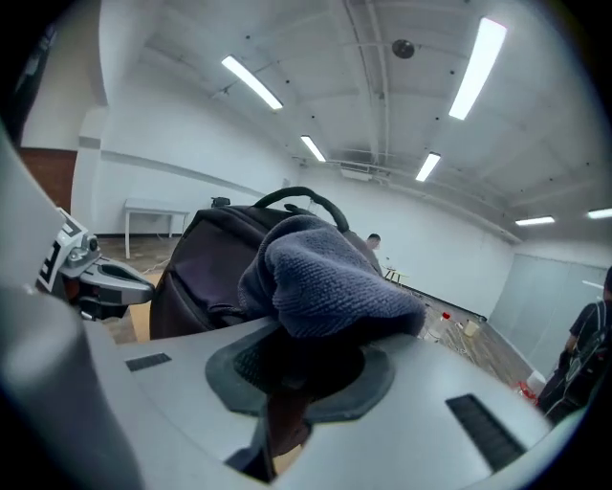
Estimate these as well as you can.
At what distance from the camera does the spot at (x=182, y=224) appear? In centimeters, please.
Approximately 264.4cm

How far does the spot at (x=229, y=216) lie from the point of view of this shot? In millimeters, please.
Approximately 202mm

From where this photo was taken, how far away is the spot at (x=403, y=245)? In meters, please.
Approximately 3.794m

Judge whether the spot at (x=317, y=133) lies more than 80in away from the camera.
Yes

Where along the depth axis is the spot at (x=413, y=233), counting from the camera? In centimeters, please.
Approximately 364.5cm

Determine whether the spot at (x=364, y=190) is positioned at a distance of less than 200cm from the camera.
No

